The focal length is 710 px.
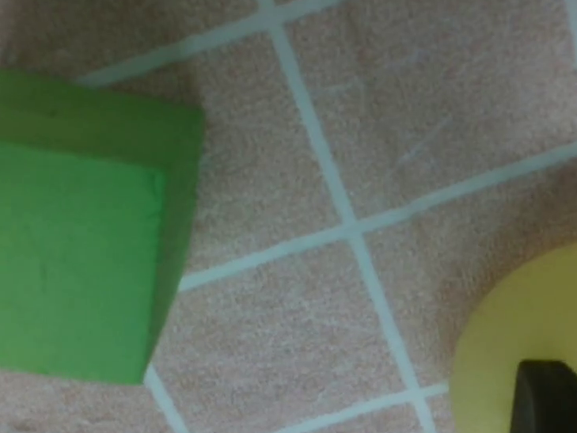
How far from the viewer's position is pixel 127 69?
12.6 cm

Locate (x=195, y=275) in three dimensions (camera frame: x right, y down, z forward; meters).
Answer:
(-0.018, 0.012, 0.142)

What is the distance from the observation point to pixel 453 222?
0.138 metres

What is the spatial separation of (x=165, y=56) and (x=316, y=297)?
0.054 metres

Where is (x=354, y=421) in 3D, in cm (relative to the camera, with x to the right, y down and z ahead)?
(1.4, 4.5, 15.5)

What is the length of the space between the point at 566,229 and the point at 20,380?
0.367 feet

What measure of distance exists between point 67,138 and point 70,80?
0.032 m

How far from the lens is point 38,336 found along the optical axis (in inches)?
3.85

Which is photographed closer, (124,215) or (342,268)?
(124,215)

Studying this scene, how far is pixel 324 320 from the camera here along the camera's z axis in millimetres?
147

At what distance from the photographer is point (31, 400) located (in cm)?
15.1

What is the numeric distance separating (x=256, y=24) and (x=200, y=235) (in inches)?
1.61

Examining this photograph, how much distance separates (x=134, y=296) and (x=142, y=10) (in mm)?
54

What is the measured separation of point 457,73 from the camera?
0.127 meters

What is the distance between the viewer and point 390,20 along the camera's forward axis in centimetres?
12.5

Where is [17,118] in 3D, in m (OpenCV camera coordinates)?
(-0.036, -0.013, 0.102)

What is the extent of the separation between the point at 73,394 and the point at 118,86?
66mm

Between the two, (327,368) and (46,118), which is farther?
(327,368)

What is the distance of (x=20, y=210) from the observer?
0.303ft

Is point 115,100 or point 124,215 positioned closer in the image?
point 124,215

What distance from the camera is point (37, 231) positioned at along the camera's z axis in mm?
93
